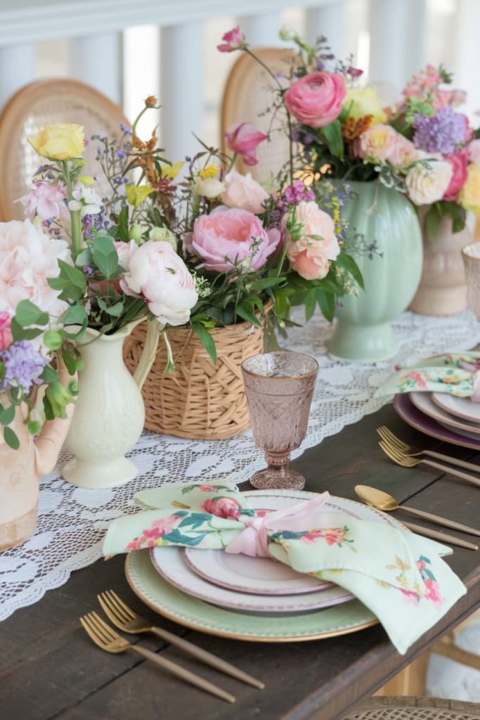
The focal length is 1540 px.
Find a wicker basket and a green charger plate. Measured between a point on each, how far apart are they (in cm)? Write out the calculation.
Wicker basket: pixel (197, 382), depth ≈ 205.6 cm
Green charger plate: pixel (240, 621), depth ≈ 158.3 cm
Gap in the image plane ≈ 24.5 cm
Depth gap = 205.6 - 158.3 = 47.3 cm
Total distance = √(gap in the image plane² + depth gap²) = √(24.5² + 47.3²) = 53.3 cm
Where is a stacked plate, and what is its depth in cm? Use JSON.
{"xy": [249, 586], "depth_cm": 161.3}
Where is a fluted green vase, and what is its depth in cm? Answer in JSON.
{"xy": [379, 273], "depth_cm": 243.0}
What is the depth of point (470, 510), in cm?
187.6
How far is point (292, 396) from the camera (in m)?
1.866
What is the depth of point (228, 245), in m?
1.979
